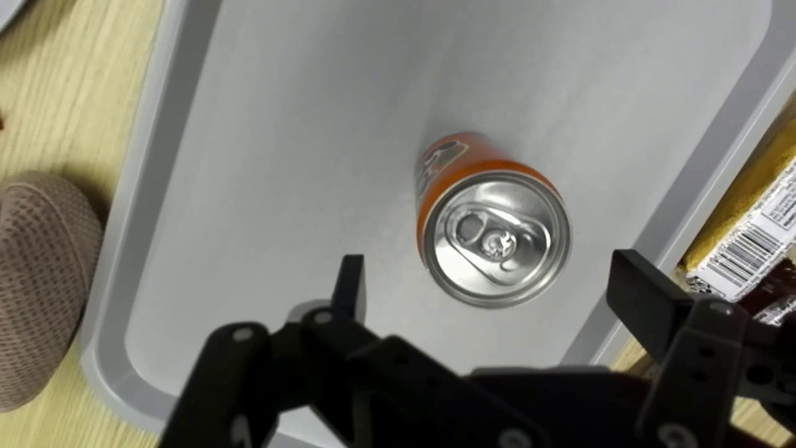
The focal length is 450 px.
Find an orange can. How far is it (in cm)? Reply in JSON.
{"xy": [493, 216], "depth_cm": 16.3}
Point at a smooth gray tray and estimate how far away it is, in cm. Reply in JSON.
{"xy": [629, 92], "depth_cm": 24.6}
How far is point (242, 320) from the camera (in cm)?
29.0
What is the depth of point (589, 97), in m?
0.25
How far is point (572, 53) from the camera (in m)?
0.24
